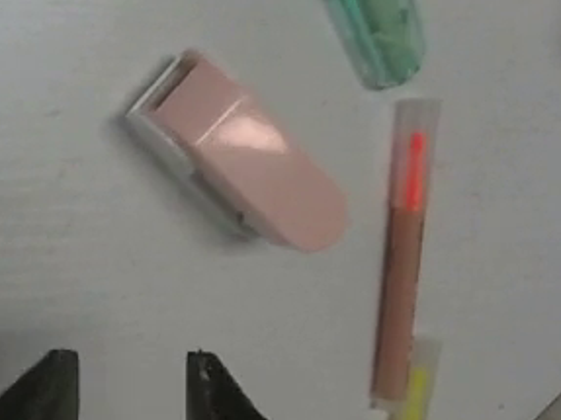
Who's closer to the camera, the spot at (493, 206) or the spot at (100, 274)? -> the spot at (100, 274)
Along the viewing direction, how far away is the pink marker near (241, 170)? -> 21.5 cm
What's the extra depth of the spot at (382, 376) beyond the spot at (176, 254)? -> 5.2 cm
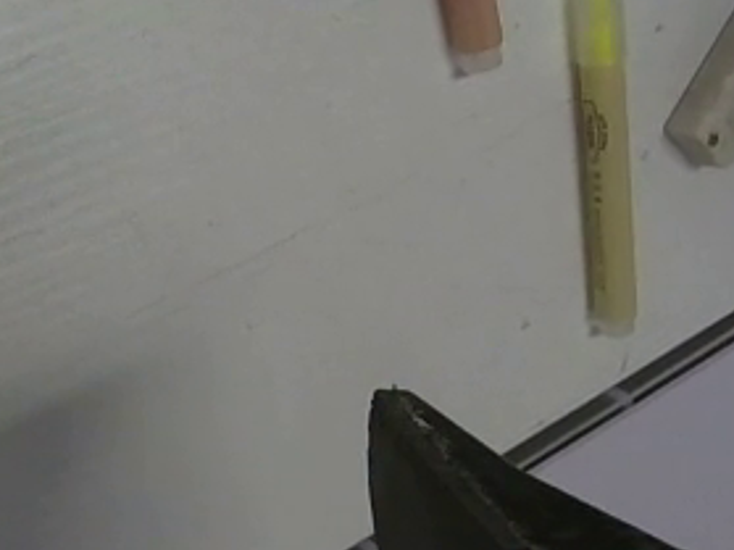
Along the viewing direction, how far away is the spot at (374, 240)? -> 26.4 cm
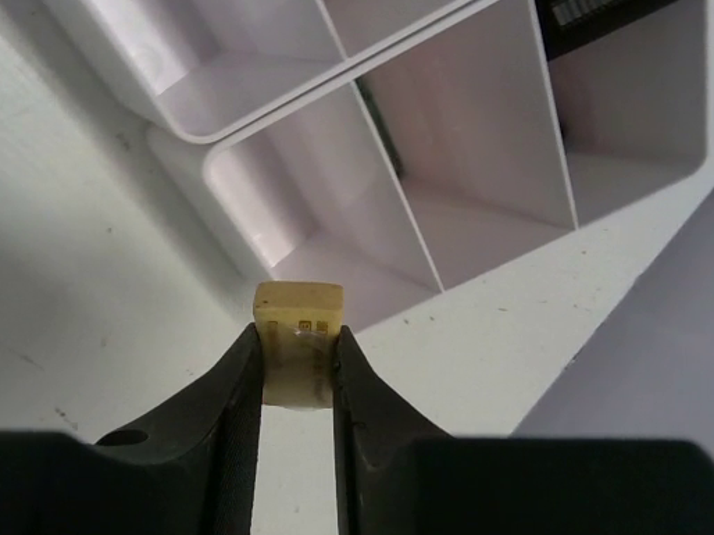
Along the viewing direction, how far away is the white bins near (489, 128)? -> 20.6 cm
